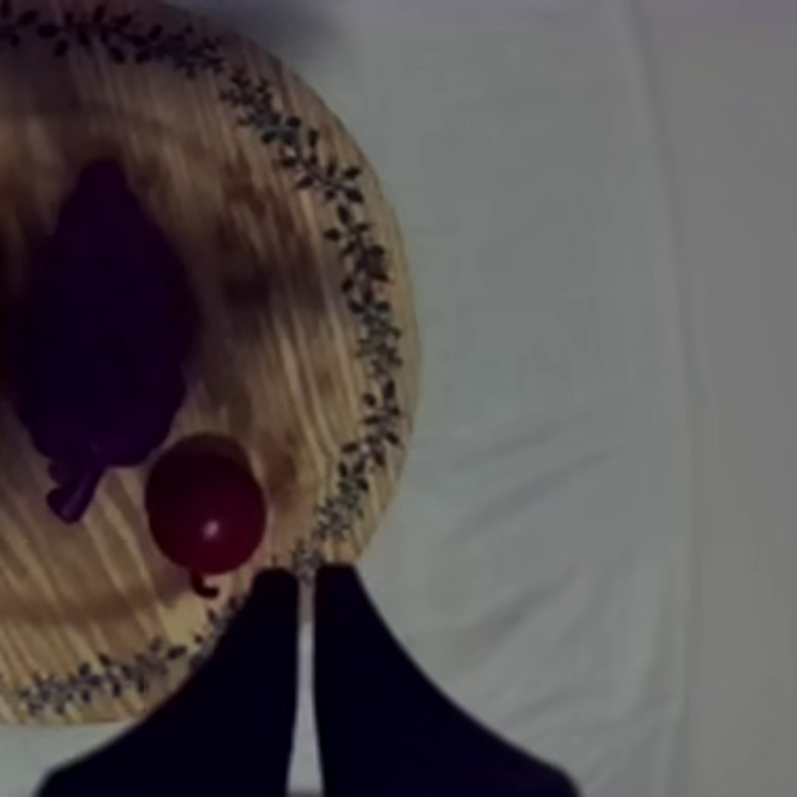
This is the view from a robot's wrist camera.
1. I'd like to know the width of the small red fruit at x=206, y=507. Answer in cm.
4.6 centimetres
2. So how far away from us is the small red fruit at x=206, y=507 in this picture? Answer in cm.
30.9 centimetres
3. How distant is the small red fruit at x=206, y=507 from the grapes at x=107, y=329? Answer in cm.
7.8 centimetres
